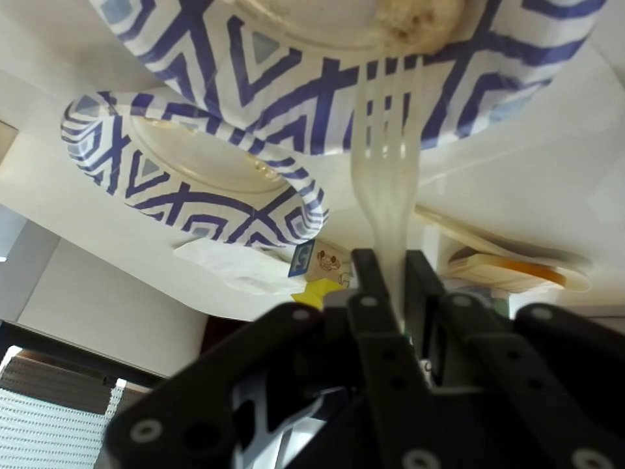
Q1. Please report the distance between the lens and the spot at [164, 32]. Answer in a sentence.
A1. The camera's distance to the spot at [164, 32] comes out to 17.2 centimeters.

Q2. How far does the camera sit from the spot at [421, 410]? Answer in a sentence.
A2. The range from the camera to the spot at [421, 410] is 8.0 centimeters.

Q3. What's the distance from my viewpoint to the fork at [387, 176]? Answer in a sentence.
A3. The camera is separated from the fork at [387, 176] by 17.5 centimeters.

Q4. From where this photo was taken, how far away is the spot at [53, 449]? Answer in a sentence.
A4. Measured from the camera, the spot at [53, 449] is 112.3 centimeters away.

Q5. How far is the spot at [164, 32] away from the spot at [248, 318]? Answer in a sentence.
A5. Taking depth into account, the spot at [164, 32] and the spot at [248, 318] are 59.9 centimeters apart.

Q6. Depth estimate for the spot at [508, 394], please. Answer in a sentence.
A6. From where the picture was taken, the spot at [508, 394] is about 8.7 centimeters away.

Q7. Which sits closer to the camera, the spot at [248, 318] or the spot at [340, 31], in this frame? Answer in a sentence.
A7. Checking the spot at [248, 318] against the spot at [340, 31], the one with less depth is the spot at [340, 31].

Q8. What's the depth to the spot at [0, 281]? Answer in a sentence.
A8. The z-distance from the camera to the spot at [0, 281] is 97.4 centimeters.

